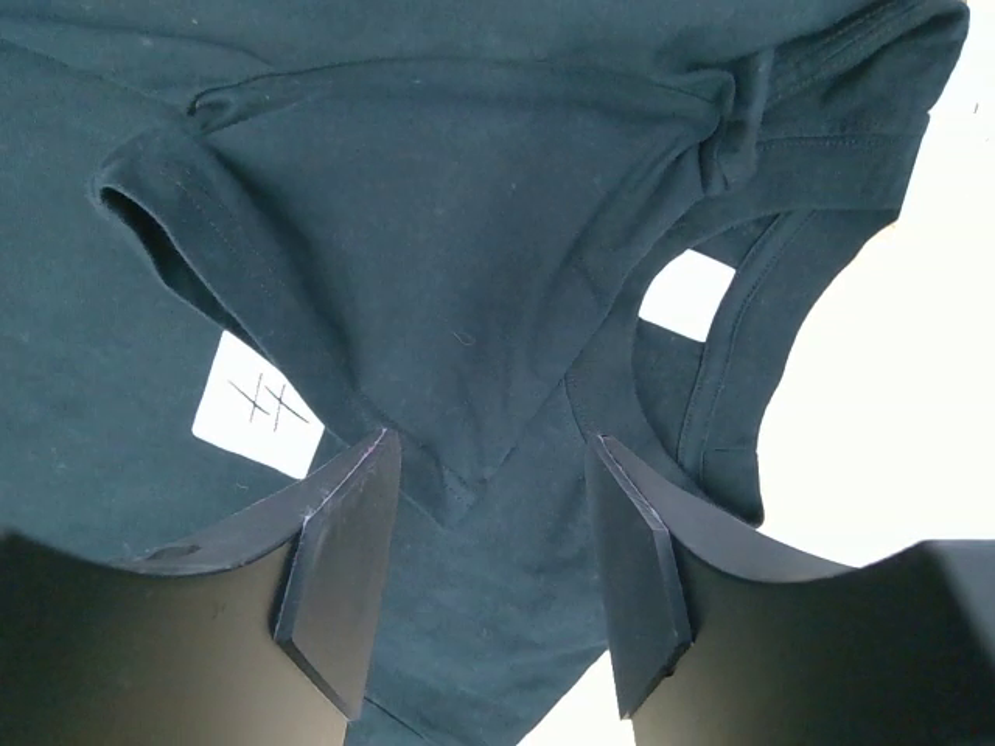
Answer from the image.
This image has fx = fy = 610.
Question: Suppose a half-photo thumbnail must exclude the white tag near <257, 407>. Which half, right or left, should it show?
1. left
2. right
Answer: 2

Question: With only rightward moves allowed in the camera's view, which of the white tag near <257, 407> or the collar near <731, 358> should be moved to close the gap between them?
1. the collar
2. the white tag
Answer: 2

